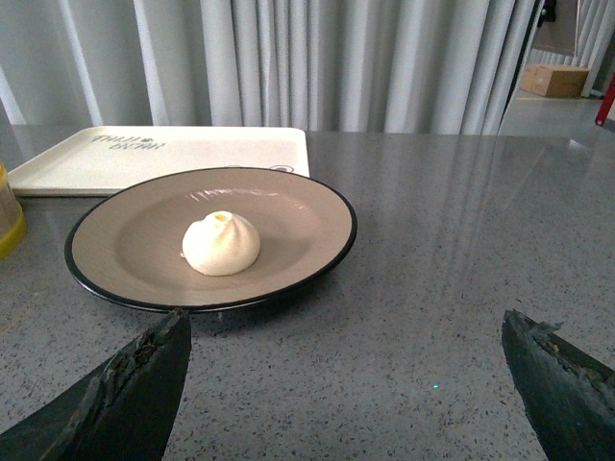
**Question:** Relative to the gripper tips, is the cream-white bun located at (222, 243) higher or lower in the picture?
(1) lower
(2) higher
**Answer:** 2

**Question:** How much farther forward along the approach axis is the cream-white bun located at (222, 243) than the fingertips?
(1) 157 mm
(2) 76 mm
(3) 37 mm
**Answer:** 1

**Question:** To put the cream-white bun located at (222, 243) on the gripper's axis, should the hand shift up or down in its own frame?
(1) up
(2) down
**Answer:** 2

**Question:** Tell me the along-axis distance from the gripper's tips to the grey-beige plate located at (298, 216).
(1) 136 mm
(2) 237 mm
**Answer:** 2

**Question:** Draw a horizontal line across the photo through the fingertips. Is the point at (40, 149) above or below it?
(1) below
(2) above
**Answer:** 2

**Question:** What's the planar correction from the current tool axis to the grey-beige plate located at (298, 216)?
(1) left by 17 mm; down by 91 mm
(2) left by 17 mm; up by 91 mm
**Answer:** 1

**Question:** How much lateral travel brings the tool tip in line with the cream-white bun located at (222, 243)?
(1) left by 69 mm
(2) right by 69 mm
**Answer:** 1

